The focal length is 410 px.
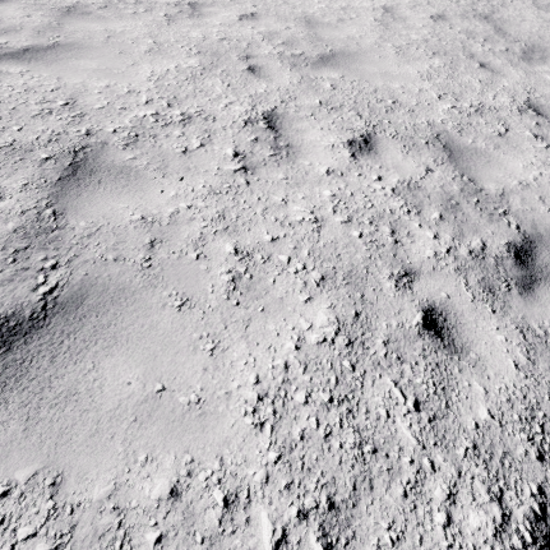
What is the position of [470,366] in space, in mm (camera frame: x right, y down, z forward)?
(1288, 588, 2891)

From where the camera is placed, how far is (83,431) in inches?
82.8

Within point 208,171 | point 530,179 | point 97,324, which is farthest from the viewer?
point 530,179

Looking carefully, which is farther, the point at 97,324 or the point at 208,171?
the point at 208,171

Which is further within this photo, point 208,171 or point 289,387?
point 208,171

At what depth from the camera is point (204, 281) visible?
2.90 meters

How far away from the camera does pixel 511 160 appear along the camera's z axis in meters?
4.95

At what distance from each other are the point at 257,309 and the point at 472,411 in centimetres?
146

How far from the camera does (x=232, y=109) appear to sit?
4.56 meters

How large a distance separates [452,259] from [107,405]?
2864 mm

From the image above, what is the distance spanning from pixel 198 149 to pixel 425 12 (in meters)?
7.37

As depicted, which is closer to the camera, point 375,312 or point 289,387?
point 289,387

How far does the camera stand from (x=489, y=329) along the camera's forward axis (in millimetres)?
3142

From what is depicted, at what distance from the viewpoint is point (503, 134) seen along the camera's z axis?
533 cm

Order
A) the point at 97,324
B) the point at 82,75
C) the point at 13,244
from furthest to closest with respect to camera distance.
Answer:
the point at 82,75, the point at 13,244, the point at 97,324

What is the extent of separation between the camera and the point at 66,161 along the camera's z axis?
3.37 m

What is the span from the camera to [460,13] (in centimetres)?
848

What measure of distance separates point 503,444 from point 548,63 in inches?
296

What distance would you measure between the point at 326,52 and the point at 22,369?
6158 mm

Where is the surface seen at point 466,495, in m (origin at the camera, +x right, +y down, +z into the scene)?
(0.99, 1.13, 2.36)

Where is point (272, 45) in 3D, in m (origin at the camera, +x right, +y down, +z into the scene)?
(-0.04, -3.65, 6.09)

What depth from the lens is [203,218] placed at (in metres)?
3.30

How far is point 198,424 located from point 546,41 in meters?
9.76
